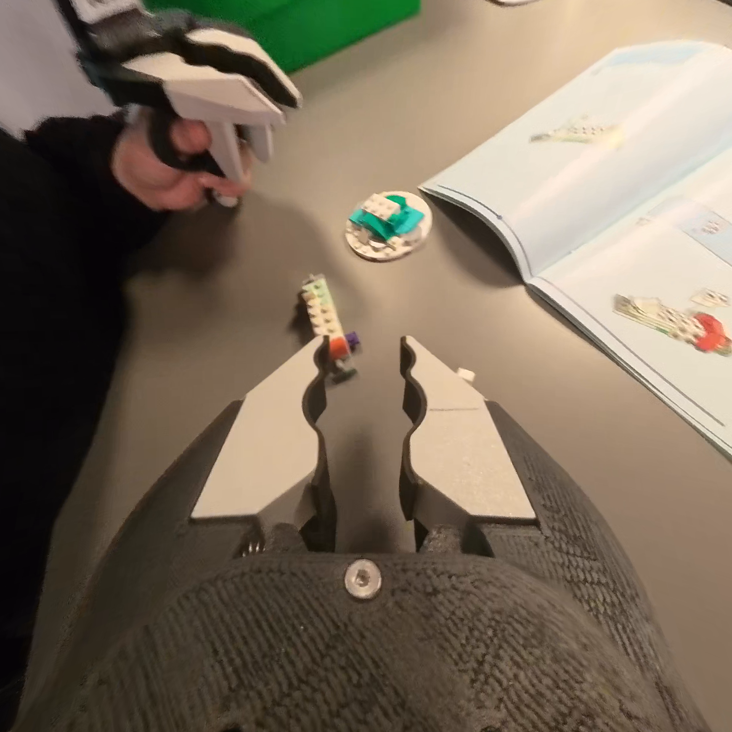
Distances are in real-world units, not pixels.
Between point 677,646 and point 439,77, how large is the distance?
422mm

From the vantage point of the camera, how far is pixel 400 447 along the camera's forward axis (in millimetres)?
168

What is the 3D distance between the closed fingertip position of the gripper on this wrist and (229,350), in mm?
120

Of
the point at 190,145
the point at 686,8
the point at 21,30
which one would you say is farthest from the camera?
the point at 21,30

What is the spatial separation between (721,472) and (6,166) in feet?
1.44

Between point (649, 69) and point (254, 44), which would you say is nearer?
point (254, 44)

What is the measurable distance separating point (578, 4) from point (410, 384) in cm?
43.2

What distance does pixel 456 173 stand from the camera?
0.743 feet

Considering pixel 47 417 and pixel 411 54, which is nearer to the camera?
pixel 47 417

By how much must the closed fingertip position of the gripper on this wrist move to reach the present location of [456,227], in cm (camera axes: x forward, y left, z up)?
(6.5, -6.5, 8.5)

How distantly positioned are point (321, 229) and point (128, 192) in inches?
6.79

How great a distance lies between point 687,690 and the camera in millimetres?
110

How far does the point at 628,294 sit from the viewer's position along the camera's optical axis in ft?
0.55

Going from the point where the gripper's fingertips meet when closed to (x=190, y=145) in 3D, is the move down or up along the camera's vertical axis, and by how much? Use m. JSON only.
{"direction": "up", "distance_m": 0.125}

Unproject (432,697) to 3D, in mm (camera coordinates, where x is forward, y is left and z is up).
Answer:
(39, -8, -42)

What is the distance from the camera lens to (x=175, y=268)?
0.27 meters

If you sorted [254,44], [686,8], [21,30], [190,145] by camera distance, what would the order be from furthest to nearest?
[21,30] > [686,8] > [190,145] > [254,44]

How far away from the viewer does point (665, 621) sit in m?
0.12

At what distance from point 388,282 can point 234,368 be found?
0.403ft

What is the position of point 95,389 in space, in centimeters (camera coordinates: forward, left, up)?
(22.1, 19.5, -1.7)

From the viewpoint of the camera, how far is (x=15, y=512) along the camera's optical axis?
0.572 ft

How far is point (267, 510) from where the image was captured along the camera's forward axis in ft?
0.21

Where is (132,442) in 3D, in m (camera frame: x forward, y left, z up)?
(0.209, 0.159, -0.052)

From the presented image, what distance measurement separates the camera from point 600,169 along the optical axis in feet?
0.59

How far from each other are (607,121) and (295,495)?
0.880 feet

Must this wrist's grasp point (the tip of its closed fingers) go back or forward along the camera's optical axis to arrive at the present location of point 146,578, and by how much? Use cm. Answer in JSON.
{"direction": "back", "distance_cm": 9.9}
